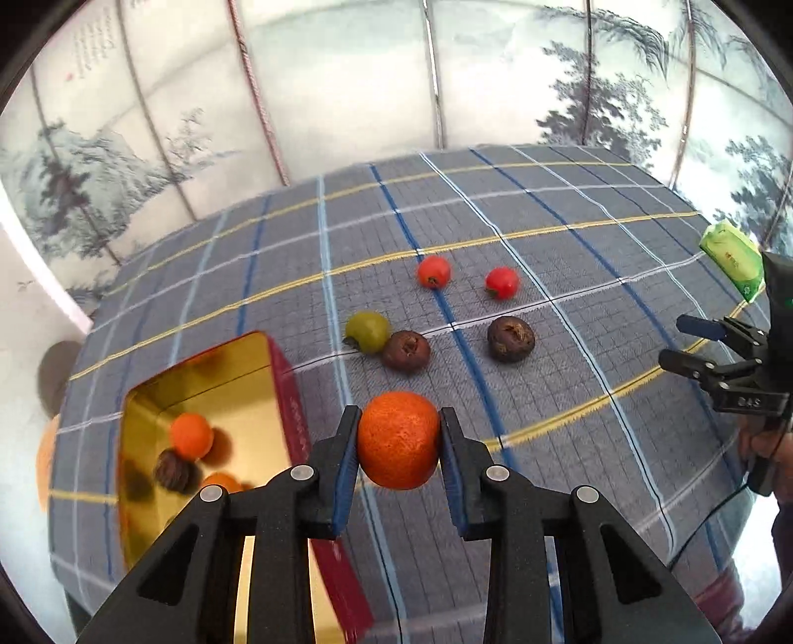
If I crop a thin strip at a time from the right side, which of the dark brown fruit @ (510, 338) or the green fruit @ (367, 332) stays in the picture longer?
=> The green fruit
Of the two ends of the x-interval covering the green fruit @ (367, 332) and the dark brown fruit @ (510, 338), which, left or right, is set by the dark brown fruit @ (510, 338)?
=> Right
